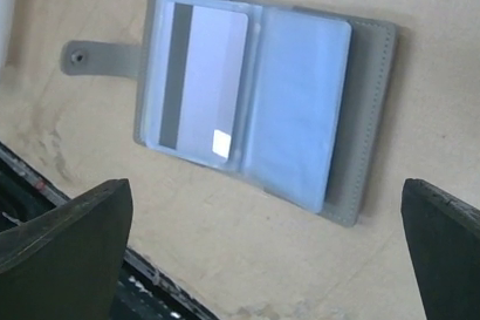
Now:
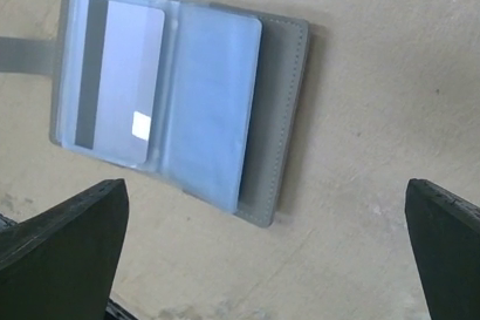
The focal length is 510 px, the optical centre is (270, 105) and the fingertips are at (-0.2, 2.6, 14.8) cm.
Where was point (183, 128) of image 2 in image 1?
[267, 129]
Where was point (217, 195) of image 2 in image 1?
[302, 194]
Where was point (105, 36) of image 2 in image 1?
[190, 40]
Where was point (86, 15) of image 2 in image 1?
[171, 20]
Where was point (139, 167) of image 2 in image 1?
[221, 166]
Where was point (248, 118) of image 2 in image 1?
[336, 120]
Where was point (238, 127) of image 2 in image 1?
[325, 128]
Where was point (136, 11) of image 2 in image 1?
[220, 15]
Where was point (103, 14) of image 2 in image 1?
[188, 19]
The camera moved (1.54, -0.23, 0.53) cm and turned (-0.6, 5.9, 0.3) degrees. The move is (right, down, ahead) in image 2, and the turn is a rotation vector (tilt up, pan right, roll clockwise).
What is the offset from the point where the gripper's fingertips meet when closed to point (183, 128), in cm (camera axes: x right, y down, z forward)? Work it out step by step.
Same point in image 1: (267, 129)
Lens distortion: small
Without the rotation = (267, 129) rotated by (0.6, -5.9, -0.3) degrees = (214, 124)
Shift in x = 214 - 183 = 31 px
Pixels from centre = 214 - 270 = -56 px
Depth = (focal length * move right - pixels from centre * move ahead) / shift = (510 * 1.54 - (-56) * 0.53) / 31 = (785.4 - (-29.68)) / 31 = 815.08 / 31 = 26.3 cm
Right of the camera = (x - centre x) * depth / focal length = (183 - 270) * 26.3 / 510 = -4.5 cm
Down from the camera = (y - centre y) * depth / focal length = (128 - 105) * 26.3 / 510 = 1.2 cm
Offset = (right, down, depth) - fingertips = (-4.5, 1.2, 26.3) - (-0.2, 2.6, 14.8) = (-4.3, -1.4, 11.5) cm
Between the fingers? no
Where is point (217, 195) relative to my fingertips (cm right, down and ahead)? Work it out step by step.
Same point in image 1: (302, 194)
Lens distortion: small
Without the rotation = (302, 194) rotated by (0.6, -5.9, -0.3) degrees = (250, 188)
Shift in x = 250 - 217 = 33 px
Pixels from centre = 250 - 270 = -20 px
Depth = (focal length * move right - pixels from centre * move ahead) / shift = (510 * 1.54 - (-20) * 0.53) / 33 = (785.4 - (-10.6)) / 33 = 796 / 33 = 24.1 cm
Right of the camera = (x - centre x) * depth / focal length = (217 - 270) * 24.1 / 510 = -2.5 cm
Down from the camera = (y - centre y) * depth / focal length = (195 - 105) * 24.1 / 510 = 4.3 cm
Offset = (right, down, depth) - fingertips = (-2.5, 4.3, 24.1) - (-0.2, 2.6, 14.8) = (-2.3, 1.7, 9.3) cm
Between the fingers? no
